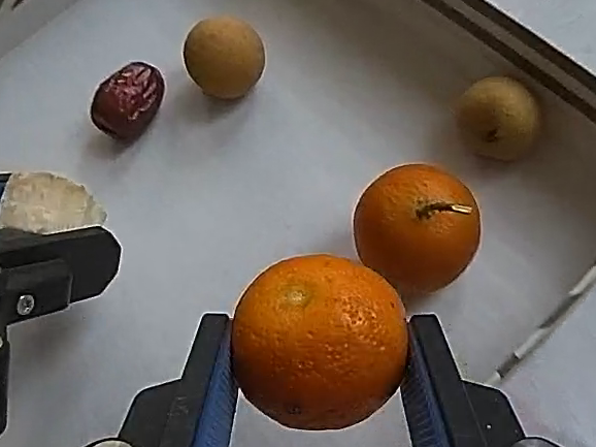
Prompt: To reach the tray at (373, 43), which is stationary, would the orange at (322, 337) move closer to the camera or farther from the camera?
Response: Farther.

Prompt: Judging by the image, which way, down or up, should the orange at (322, 337) go to reach the red date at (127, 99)?
Response: Up.

Prompt: In the photo, is the red date right or left of the orange at (322, 337)?
Response: Left.

Prompt: Consider the red date. Is the tray at (373, 43) to its right or its left in the image?
Response: Right.

Prompt: Is the width of the orange at (322, 337) shorter than 20 millimetres? Return a boolean.
Response: False

Prompt: to bring the orange at (322, 337) to the red date, closer to camera or farther from camera?
Response: Farther.

